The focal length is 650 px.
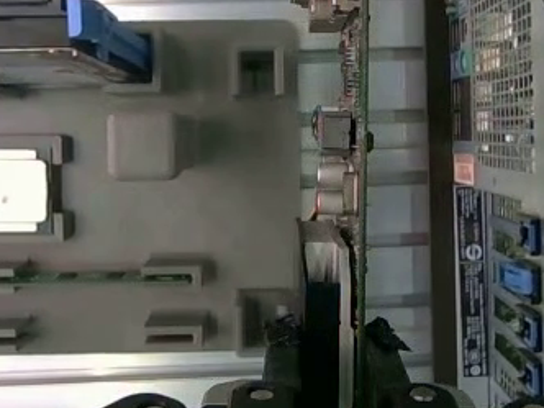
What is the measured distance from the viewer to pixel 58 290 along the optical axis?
1.341 feet

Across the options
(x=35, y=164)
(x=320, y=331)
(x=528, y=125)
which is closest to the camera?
(x=320, y=331)

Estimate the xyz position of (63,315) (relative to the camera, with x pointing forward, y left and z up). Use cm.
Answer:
(41.4, 13.0, -6.9)

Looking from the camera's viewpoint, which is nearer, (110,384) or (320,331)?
(320,331)

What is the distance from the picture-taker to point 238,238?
41.2 centimetres

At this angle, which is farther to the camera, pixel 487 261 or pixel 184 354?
pixel 184 354

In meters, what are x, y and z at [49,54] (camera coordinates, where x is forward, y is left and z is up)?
(0.258, 0.089, 0.060)

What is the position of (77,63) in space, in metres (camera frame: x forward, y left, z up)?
(0.278, 0.084, 0.061)

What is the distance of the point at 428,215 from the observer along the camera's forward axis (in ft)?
1.36

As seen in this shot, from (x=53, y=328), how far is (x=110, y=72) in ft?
0.58

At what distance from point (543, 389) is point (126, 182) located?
0.859ft

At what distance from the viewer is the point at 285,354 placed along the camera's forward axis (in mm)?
135

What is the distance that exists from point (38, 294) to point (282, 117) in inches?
7.39

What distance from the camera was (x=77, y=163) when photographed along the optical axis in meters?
0.41

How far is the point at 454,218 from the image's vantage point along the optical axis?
39.7 cm

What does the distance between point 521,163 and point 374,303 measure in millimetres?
167

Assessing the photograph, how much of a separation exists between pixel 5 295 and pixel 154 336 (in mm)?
98

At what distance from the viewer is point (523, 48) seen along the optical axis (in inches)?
10.74

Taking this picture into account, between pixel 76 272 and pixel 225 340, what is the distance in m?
0.10

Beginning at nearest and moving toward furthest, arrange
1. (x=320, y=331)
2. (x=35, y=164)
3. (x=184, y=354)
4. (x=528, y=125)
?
(x=320, y=331) < (x=528, y=125) < (x=35, y=164) < (x=184, y=354)

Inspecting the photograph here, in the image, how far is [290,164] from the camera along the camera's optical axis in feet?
1.34

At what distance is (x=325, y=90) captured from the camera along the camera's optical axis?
1.333 ft

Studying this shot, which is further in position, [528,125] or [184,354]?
[184,354]
